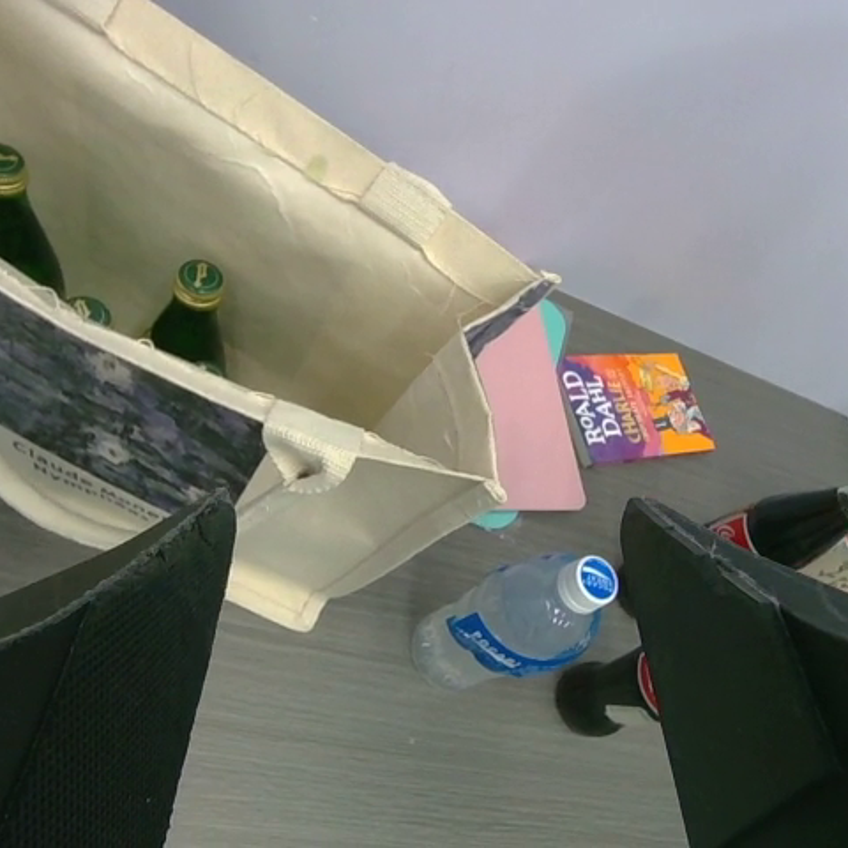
(1) Turning the photo upside down by spinning it 180 degrees, on which side would the green bottle at column 2, row 221 appear, right or left?
Solution: right
(2) To set a block down between the green bottle at column 2, row 221 and the blue-capped bottle at column 529, row 619 in the image, which side of the green bottle at column 2, row 221 should it go on, right or left?
Solution: right
(3) If only the blue-capped bottle at column 529, row 619 can be moved, which way, left or right, should it go in the camera image to line up with the gripper?
Solution: left
